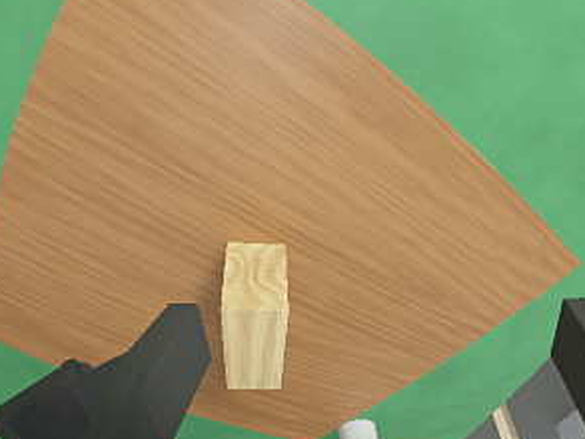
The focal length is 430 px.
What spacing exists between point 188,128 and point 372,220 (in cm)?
11.4

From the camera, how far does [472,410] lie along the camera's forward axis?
421mm

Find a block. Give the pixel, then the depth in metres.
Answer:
[254, 314], 0.217 metres

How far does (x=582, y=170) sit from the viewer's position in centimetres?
22.5

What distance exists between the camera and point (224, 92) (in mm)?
197

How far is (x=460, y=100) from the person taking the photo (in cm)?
20.1

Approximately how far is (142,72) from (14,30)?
2.83 inches

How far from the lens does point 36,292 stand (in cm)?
27.4

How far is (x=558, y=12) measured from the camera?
6.58 inches

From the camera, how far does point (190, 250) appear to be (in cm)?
25.7

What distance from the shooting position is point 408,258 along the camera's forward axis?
26.7 centimetres

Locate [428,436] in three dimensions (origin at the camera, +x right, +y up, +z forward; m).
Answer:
(0.157, -0.261, 0.457)

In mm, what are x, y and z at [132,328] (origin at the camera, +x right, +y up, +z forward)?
(-120, -77, 301)

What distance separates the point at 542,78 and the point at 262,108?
0.143m
